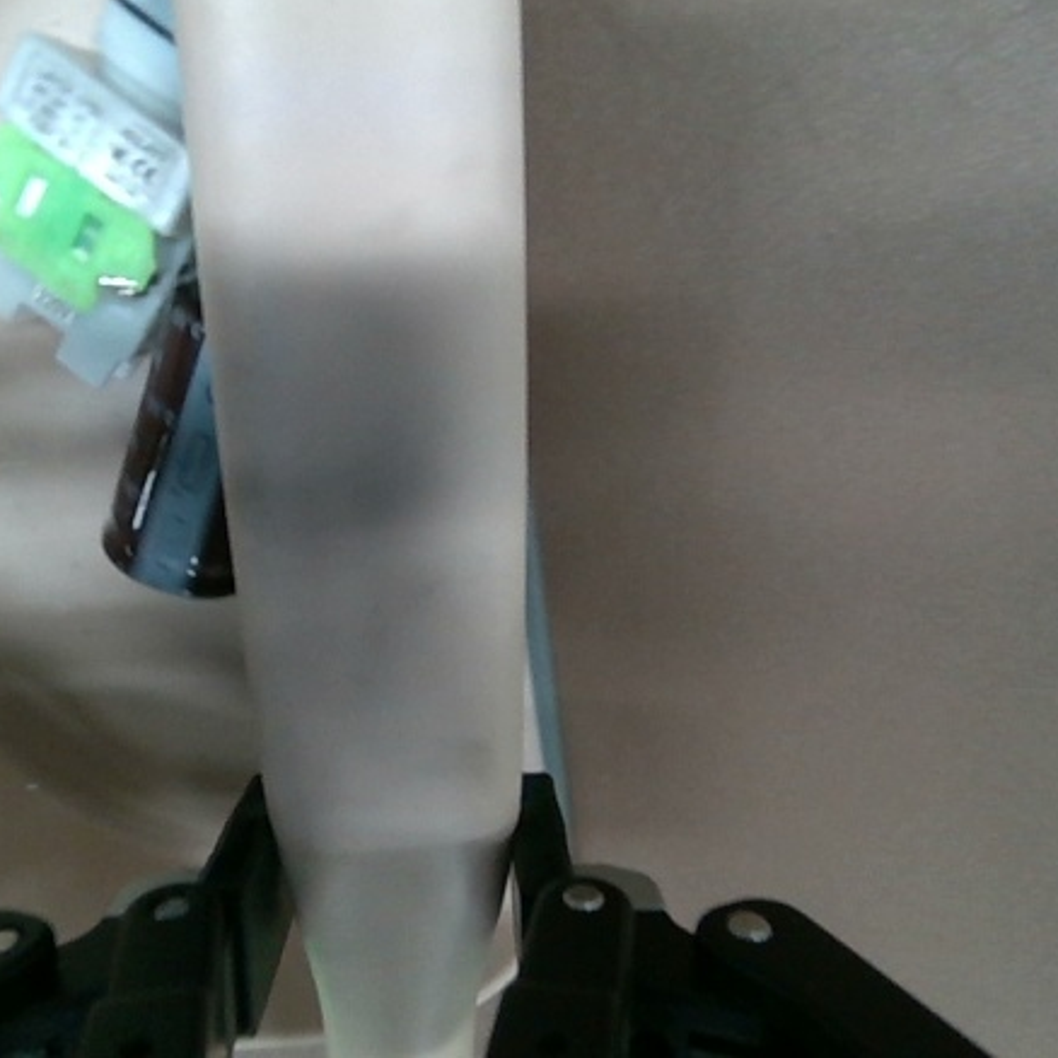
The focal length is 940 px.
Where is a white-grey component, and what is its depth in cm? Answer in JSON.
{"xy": [51, 92], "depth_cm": 15.0}
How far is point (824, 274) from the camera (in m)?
0.157
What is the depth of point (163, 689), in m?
0.209
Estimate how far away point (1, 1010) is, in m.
0.101
